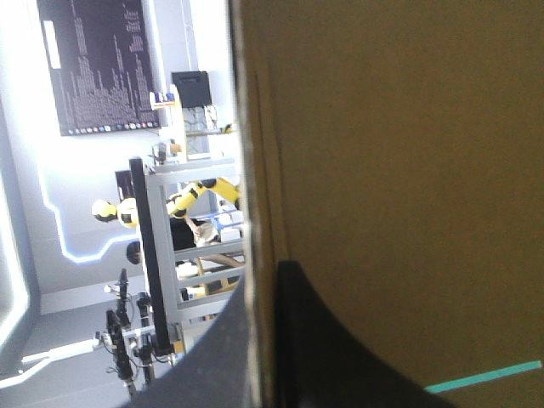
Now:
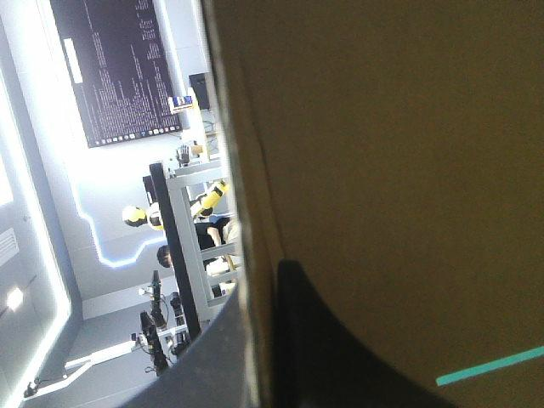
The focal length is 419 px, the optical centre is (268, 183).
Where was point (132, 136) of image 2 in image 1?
[107, 128]
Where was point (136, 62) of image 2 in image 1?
[117, 53]
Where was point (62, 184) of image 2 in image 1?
[29, 172]
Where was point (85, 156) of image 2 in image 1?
[56, 145]
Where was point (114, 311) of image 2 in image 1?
[74, 307]
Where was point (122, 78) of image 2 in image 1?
[102, 68]
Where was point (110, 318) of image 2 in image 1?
[69, 314]
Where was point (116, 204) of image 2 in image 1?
[84, 197]
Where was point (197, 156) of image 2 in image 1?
[174, 155]
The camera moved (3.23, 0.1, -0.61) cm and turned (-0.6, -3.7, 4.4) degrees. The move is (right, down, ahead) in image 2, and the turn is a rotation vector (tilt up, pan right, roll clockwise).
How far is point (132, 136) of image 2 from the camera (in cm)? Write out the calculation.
In image 1: (107, 128)
Lens distortion: small
Without the rotation = (107, 128) rotated by (0.6, 3.7, -4.4) degrees = (133, 136)
Disparity in x = 133 − 132 = 1 px, too small to triangulate
Depth by eye ≈ 479.2 cm
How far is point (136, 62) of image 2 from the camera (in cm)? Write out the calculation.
In image 1: (117, 53)
Lens distortion: small
Without the rotation = (117, 53) rotated by (0.6, 3.7, -4.4) degrees = (137, 62)
Disparity in x = 137 − 136 = 1 px, too small to triangulate
Depth by eye ≈ 476.2 cm
